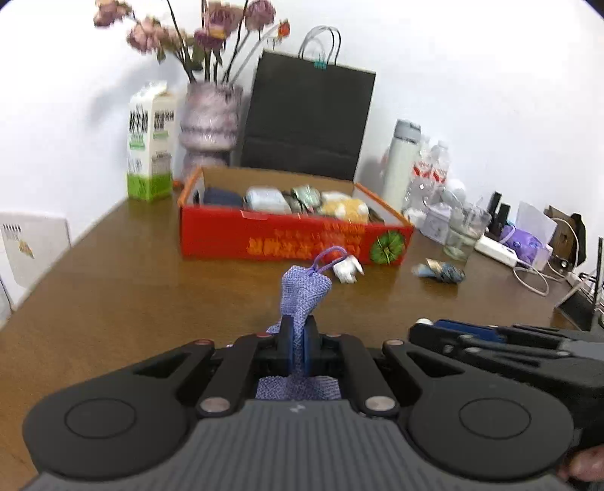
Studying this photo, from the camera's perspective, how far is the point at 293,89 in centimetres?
50.8

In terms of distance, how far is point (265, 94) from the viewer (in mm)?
504

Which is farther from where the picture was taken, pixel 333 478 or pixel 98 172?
pixel 98 172

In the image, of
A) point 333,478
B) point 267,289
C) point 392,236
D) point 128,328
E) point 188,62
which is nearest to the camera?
point 333,478

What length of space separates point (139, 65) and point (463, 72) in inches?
34.42

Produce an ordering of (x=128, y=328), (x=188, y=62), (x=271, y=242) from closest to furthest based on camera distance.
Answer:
(x=128, y=328) → (x=271, y=242) → (x=188, y=62)

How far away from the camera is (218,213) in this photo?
1.025 ft

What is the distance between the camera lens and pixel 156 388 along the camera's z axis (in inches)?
2.38

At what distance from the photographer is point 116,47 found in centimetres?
46.1

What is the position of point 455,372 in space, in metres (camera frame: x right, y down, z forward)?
(0.048, 0.036, 0.071)

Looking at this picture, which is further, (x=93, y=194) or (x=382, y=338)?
(x=93, y=194)

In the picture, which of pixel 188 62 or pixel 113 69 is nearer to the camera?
pixel 188 62

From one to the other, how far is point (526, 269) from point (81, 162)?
1.222 m

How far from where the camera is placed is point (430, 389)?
0.061 metres

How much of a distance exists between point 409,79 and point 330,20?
0.253 meters

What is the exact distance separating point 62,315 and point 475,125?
39.17 inches

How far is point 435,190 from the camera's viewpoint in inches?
27.42

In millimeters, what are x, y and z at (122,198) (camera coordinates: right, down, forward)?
(-491, -151, 663)

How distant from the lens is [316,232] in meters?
0.352

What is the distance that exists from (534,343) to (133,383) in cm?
23.1

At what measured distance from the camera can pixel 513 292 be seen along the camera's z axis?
0.422 meters

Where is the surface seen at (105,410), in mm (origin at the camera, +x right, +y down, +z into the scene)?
(-45, 37, 46)

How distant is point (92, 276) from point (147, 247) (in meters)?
0.093
